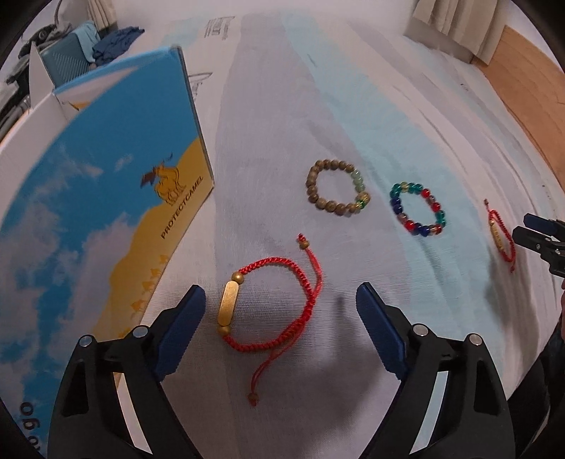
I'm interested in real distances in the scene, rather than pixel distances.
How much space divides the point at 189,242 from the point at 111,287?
2.79 inches

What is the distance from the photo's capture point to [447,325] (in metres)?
0.14

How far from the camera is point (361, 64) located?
0.39m

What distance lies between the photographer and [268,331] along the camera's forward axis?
0.13 meters

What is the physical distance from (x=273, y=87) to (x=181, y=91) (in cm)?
23.8

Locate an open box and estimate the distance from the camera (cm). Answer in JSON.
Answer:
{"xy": [105, 219], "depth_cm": 7.6}

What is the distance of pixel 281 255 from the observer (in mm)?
151

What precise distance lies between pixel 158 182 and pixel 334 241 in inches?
5.00

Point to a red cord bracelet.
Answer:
[275, 307]

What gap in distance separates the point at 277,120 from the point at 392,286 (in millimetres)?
211

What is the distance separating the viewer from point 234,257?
149mm

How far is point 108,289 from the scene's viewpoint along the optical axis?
0.282 feet

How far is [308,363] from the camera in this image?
0.12 meters

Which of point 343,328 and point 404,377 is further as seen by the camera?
point 343,328

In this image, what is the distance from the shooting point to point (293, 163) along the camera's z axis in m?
0.20

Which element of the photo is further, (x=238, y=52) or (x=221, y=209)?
(x=238, y=52)

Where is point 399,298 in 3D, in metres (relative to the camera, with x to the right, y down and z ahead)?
(0.092, 0.051, 0.144)

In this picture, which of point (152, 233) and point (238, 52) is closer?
point (152, 233)

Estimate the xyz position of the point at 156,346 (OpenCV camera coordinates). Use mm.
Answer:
(-46, 43, 63)
